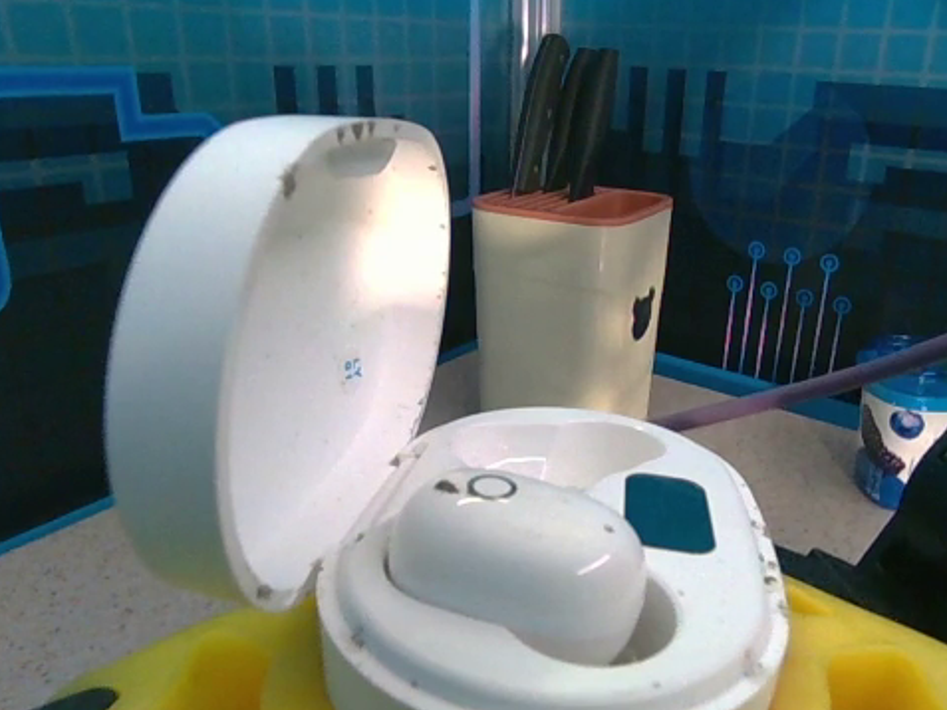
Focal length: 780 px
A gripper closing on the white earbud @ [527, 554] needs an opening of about 1 cm.
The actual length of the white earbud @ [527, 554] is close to 2 cm.
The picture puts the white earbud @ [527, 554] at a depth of 6 cm.
